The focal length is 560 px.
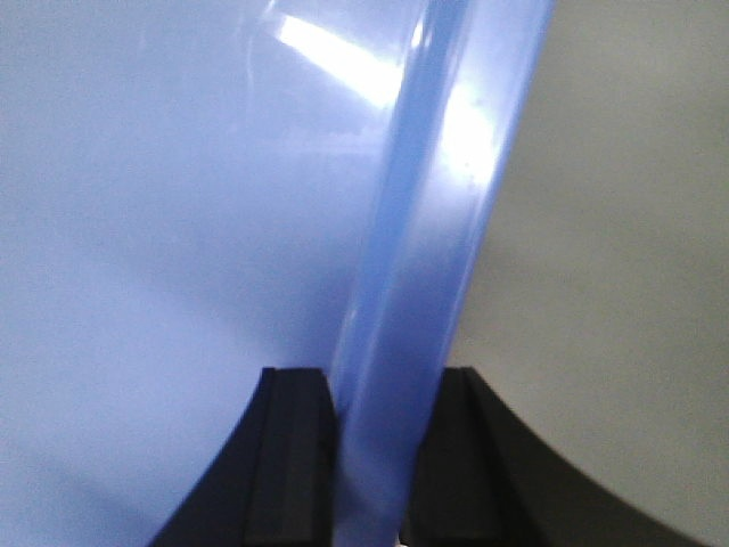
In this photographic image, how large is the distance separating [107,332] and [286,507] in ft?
0.396

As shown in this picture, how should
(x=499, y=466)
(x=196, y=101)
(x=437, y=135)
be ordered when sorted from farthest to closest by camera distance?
(x=196, y=101)
(x=437, y=135)
(x=499, y=466)

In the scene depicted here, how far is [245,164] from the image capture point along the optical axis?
159 mm

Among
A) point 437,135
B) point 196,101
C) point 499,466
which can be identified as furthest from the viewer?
point 196,101

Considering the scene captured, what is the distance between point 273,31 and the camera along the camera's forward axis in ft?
0.496

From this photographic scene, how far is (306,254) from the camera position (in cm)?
16.3

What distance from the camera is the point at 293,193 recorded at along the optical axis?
0.523 ft

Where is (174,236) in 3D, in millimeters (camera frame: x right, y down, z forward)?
(-55, -5, 165)

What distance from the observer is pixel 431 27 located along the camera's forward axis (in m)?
0.145

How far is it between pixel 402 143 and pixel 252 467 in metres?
0.094

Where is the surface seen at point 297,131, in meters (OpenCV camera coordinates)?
(-0.018, -0.034, 0.155)

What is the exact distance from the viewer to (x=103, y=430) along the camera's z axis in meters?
0.176

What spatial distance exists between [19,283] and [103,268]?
2.6 cm

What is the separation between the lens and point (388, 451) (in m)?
0.092

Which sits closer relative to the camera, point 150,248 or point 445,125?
point 445,125

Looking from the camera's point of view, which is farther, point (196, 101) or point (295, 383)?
point (196, 101)

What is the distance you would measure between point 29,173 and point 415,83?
114 millimetres

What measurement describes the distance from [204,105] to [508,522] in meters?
0.130

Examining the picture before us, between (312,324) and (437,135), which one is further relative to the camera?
(312,324)

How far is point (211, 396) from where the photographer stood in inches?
6.78

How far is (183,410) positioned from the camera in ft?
0.570

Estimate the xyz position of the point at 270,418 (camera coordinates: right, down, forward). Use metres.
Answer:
(-0.015, 0.027, 0.091)

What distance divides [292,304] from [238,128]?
5.3 cm
